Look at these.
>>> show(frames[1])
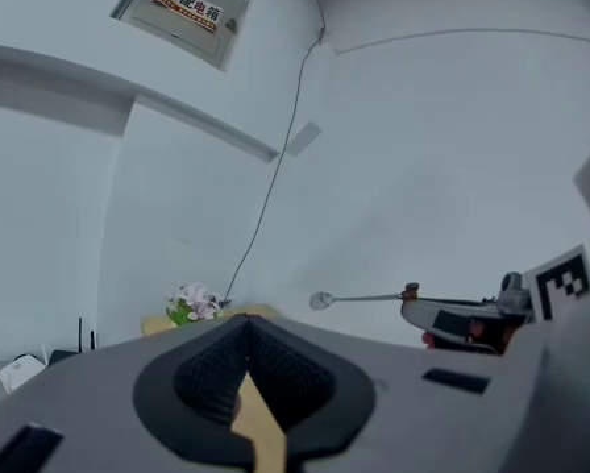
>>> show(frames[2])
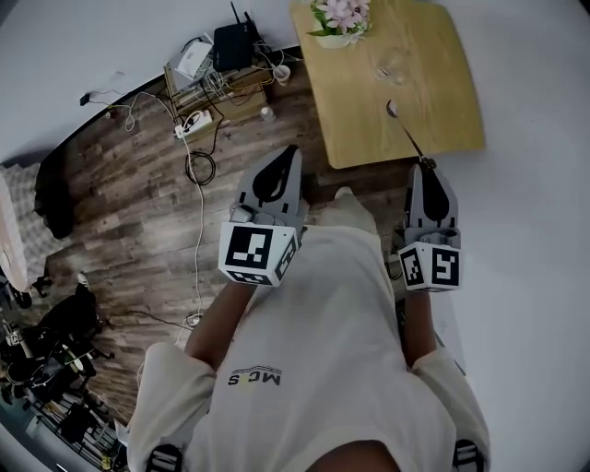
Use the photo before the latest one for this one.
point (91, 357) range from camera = 4.4 cm
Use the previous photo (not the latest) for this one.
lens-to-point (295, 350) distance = 7.8 cm
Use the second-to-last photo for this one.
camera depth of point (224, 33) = 53.4 cm
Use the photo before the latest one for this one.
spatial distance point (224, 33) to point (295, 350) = 101.3 cm
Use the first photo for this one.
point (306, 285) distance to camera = 91.3 cm
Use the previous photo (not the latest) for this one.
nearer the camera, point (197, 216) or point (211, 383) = point (211, 383)
